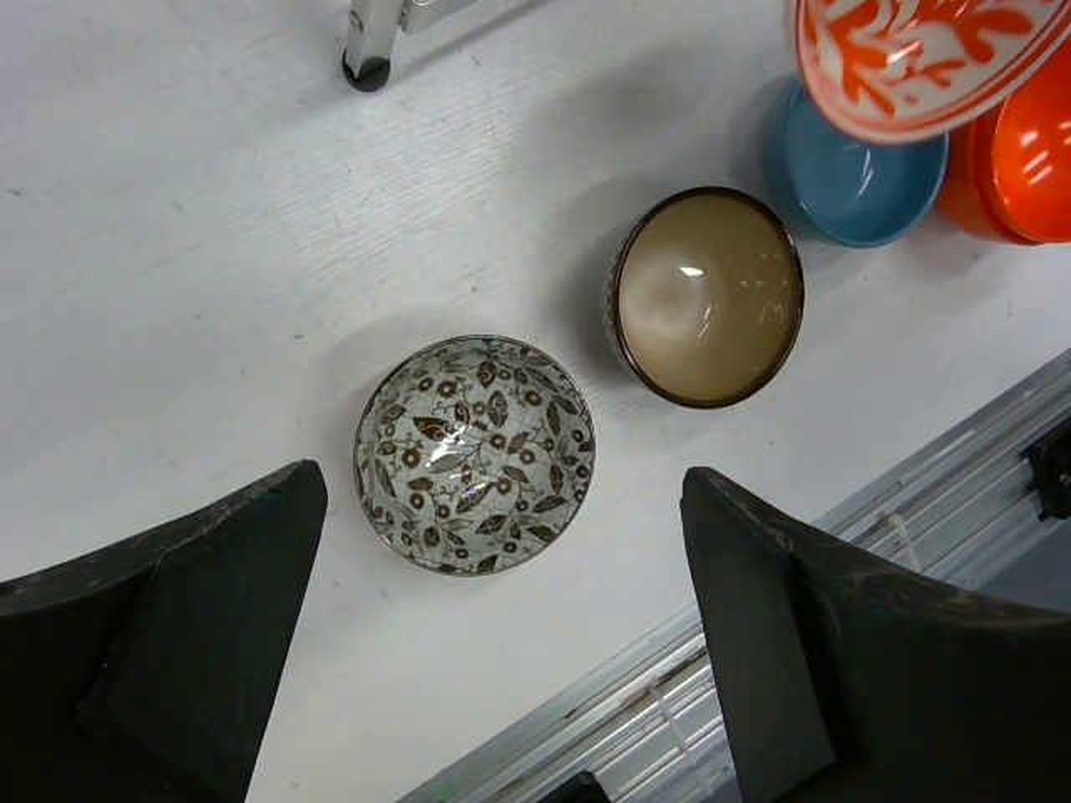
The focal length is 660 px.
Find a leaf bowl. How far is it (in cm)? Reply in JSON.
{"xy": [474, 452], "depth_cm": 36.0}
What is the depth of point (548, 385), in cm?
33.1
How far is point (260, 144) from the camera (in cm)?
31.7
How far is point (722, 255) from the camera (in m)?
0.366
